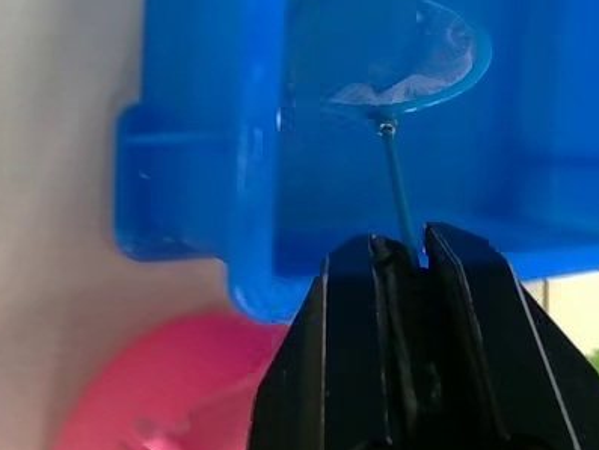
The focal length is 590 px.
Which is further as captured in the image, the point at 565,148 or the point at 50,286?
the point at 565,148

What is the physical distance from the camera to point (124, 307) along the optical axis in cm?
16.5

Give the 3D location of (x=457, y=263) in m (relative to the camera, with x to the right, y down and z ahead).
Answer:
(0.020, 0.005, 0.072)

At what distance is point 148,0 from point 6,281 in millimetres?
79

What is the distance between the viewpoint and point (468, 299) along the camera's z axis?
0.217 feet

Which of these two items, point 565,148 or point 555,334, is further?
point 565,148

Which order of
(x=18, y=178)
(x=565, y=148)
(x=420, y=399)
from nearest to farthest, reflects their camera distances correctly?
(x=420, y=399), (x=18, y=178), (x=565, y=148)

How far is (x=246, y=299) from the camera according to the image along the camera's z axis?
0.393 ft

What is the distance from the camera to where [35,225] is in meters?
0.152

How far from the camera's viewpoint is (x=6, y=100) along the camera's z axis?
14.6 cm

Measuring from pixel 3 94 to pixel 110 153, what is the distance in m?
0.028

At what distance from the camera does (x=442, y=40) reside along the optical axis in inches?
7.67

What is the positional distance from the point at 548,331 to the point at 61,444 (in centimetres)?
13.6

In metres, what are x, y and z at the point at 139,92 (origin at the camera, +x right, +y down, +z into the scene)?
(-0.043, -0.036, 0.163)

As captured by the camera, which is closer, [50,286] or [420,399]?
[420,399]

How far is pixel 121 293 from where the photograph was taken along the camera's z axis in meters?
0.164

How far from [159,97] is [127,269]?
4.7 cm

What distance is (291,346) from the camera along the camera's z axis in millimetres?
66

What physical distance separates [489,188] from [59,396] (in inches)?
6.66

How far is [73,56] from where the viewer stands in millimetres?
153

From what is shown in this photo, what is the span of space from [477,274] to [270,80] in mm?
62

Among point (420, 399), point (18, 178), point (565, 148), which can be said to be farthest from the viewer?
point (565, 148)

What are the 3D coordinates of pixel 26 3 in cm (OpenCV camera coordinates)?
(-6.5, -5.3, 14.6)
